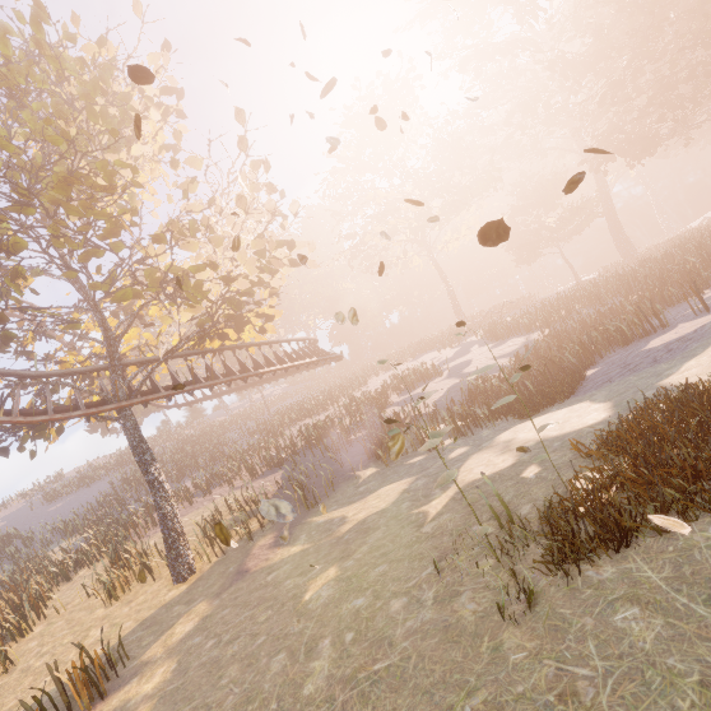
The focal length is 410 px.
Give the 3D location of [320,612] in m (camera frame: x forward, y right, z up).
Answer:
(6.94, -0.60, -4.41)

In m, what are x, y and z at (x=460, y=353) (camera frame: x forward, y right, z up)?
(31.78, 8.19, 0.14)

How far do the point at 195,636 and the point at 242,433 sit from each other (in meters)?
32.9

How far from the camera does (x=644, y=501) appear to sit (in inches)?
185

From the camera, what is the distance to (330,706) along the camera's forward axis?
4.59 m

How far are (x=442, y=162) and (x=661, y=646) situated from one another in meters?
42.2

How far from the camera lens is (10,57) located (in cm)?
1309

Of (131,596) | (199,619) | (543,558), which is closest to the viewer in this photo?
(543,558)

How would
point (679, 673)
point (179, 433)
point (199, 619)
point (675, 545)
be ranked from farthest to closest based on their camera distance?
point (179, 433) > point (199, 619) > point (675, 545) > point (679, 673)

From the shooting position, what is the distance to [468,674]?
4011mm

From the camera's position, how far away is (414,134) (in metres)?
42.7

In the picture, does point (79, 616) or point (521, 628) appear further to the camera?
point (79, 616)

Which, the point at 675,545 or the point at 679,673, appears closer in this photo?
the point at 679,673

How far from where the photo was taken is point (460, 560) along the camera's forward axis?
612 centimetres

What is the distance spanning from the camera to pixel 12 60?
47.2 ft

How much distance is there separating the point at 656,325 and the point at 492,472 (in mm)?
11360

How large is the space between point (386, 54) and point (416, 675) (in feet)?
28.6

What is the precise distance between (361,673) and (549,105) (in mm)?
44928

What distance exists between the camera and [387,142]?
41427 mm

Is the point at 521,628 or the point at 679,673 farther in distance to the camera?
the point at 521,628

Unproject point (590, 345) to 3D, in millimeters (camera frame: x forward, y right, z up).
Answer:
(17788, 10268, 411)

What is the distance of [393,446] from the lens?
556 cm

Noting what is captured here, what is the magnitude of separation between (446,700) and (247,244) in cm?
1453
